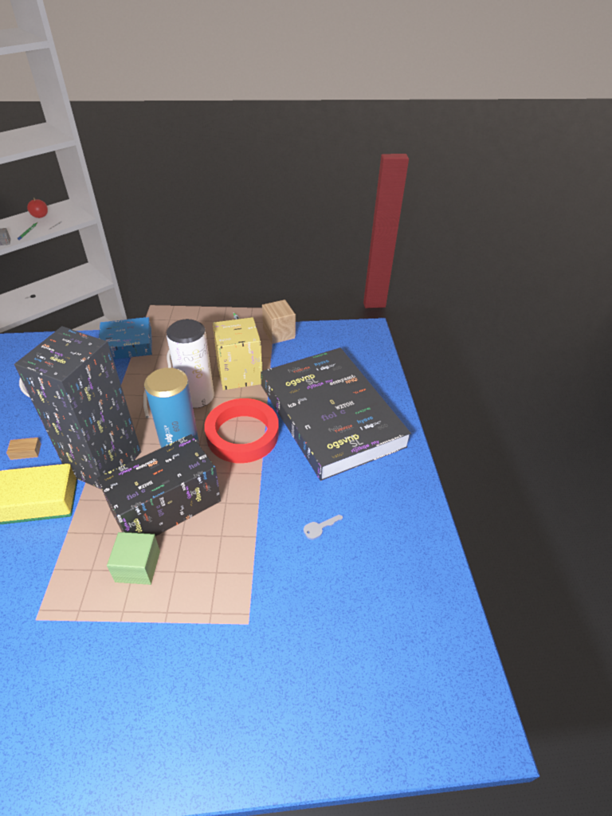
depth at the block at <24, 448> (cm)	73.8
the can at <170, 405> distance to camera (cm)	66.3
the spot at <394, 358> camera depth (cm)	91.2
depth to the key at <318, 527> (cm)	67.5
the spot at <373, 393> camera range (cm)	80.7
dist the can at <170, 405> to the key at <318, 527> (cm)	23.9
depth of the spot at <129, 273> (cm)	263.9
